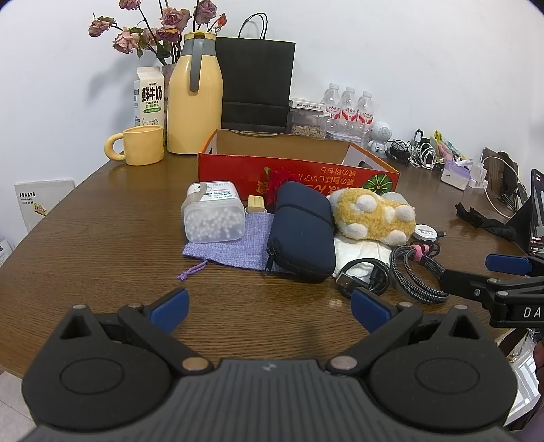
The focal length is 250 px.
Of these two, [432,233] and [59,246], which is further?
[432,233]

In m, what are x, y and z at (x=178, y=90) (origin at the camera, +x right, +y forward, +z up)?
(-0.212, 0.497, 0.313)

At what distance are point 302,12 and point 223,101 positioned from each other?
42.3 centimetres

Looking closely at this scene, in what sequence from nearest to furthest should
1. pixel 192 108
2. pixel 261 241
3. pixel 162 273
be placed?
1. pixel 162 273
2. pixel 261 241
3. pixel 192 108

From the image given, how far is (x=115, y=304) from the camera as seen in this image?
18.7 cm

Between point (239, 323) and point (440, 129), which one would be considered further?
point (440, 129)

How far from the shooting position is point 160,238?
0.279m

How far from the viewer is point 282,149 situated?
56.6 cm

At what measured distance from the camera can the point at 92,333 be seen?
66 millimetres

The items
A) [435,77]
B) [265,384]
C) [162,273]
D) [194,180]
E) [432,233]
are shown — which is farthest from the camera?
[435,77]

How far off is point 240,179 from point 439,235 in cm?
32.6

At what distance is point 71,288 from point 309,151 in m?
0.536

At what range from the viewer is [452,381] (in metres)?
0.041

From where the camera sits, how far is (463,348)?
0.173 ft

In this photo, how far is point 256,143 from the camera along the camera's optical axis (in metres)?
0.554

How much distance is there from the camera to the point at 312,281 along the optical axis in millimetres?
245

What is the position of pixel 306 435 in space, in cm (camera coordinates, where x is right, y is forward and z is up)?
(0.7, 3.6, -4.0)

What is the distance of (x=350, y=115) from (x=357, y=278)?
708 mm

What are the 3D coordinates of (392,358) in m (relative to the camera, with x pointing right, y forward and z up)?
(0.033, 0.057, -0.036)

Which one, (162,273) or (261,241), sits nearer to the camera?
(162,273)

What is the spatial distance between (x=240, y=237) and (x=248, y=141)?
1.123 ft

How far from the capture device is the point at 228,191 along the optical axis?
0.933 feet

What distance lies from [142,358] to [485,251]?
50.7 centimetres
